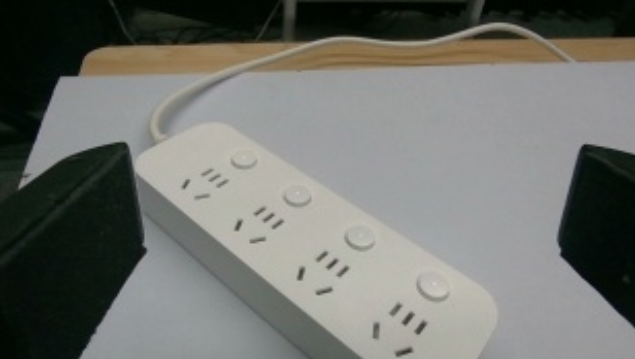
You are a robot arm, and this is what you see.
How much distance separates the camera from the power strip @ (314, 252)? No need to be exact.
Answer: About 21 cm.
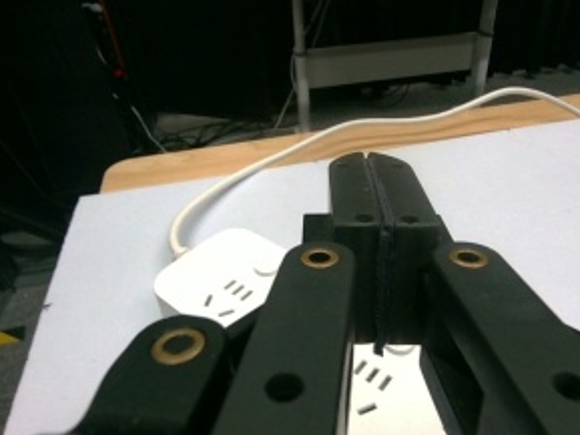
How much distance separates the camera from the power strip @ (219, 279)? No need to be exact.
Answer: About 24 cm.
